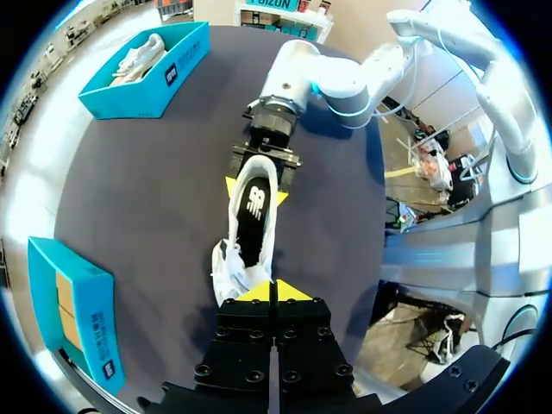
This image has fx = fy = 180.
The spot at column 348, row 275 sits 381 millimetres from the camera.
The z-distance from the camera to the spot at column 222, row 96 is 409 millimetres.
In this image, the depth of the spot at column 369, row 265 is roughly 396 millimetres.
The nearer to the camera, of the spot at column 150, row 342 and the spot at column 416, row 215, is the spot at column 150, row 342.
The distance from the camera to the spot at column 244, row 134 is 398 millimetres.
In this image, the depth of the spot at column 153, row 254 is roughly 311 millimetres.
From the spot at column 369, row 265 to the spot at column 153, row 254 it is 495 millimetres.
